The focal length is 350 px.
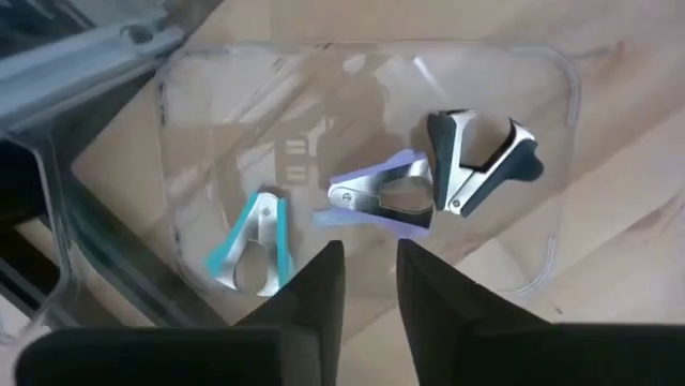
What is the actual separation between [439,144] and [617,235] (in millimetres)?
128

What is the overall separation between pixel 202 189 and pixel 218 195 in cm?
1.0

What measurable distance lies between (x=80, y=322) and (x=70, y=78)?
138 mm

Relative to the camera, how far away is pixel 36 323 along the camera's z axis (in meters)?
0.20

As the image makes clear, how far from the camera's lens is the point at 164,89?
0.19m

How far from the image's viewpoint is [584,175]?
193 mm

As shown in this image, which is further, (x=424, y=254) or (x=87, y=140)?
(x=87, y=140)

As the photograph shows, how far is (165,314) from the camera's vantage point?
0.649ft

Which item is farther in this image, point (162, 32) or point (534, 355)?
point (162, 32)

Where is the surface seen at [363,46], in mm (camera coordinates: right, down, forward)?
(13, -78, 181)

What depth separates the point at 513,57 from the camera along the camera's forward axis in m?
0.18

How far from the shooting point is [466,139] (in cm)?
19.1

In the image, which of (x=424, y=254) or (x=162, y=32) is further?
(x=162, y=32)

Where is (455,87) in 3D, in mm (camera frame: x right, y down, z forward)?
(62, -58, 185)

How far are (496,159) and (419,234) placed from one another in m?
0.06

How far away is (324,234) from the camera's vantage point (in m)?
0.20

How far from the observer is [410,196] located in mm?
189

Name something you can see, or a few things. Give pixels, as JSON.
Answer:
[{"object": "clear container", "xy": [535, 267]}]
